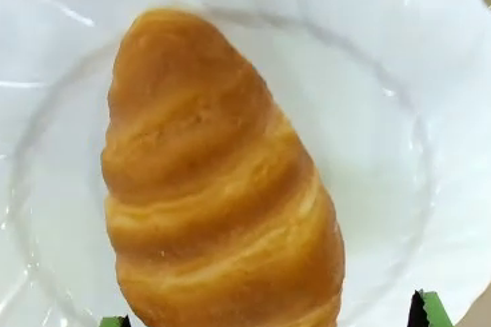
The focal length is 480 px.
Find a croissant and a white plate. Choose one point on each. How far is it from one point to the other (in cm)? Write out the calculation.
Croissant: pixel (223, 228), depth ≈ 11.9 cm
White plate: pixel (378, 43), depth ≈ 13.0 cm
Offset in the image plane ≈ 6.7 cm
Depth offset = 13.0 - 11.9 = 1.1 cm
Distance = √(offset in the image plane² + depth offset²) = √(6.7² + 1.1²) = 6.8 cm
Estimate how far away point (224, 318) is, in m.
0.125
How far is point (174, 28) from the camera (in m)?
0.112
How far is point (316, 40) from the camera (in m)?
0.130
